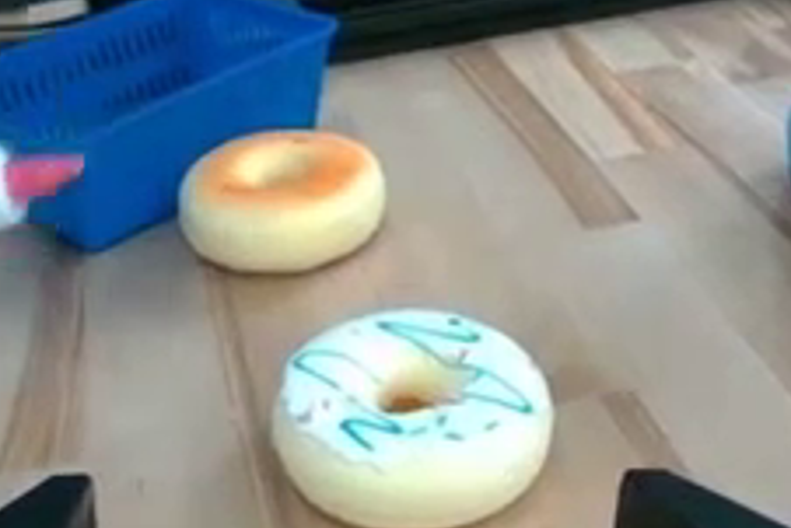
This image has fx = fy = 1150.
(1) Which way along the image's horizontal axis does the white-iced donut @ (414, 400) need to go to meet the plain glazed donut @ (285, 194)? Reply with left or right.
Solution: left
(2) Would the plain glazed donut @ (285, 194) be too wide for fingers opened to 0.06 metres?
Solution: yes
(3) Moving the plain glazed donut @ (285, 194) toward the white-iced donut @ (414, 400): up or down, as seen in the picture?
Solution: down
